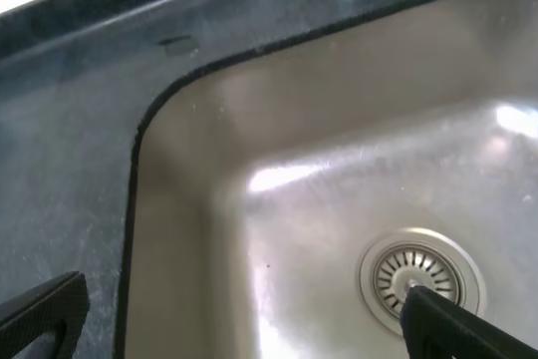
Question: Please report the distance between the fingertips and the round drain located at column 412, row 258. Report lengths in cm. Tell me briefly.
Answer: Roughly 33.3 centimeters.

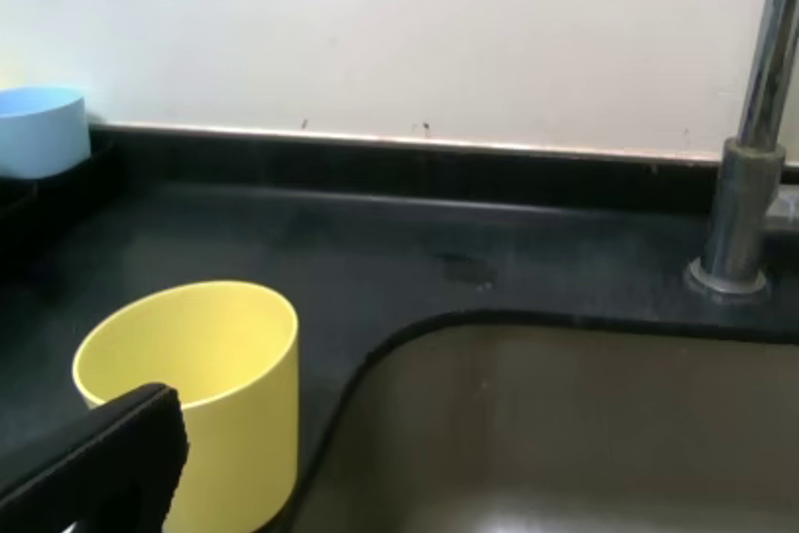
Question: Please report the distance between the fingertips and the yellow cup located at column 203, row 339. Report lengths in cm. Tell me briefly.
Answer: Roughly 22.1 centimeters.

